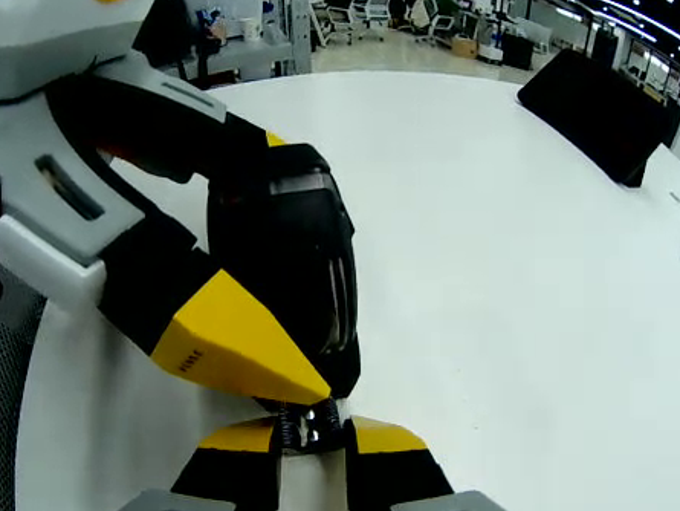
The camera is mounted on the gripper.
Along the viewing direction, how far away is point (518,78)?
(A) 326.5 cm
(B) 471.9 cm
A
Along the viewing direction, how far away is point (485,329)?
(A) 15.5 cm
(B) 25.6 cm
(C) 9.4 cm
A
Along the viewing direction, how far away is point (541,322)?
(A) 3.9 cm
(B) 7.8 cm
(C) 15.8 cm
C
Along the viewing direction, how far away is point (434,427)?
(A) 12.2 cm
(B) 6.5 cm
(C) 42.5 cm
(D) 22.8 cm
A
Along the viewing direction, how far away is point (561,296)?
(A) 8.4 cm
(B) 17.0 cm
B
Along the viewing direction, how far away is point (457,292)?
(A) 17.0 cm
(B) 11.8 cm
A
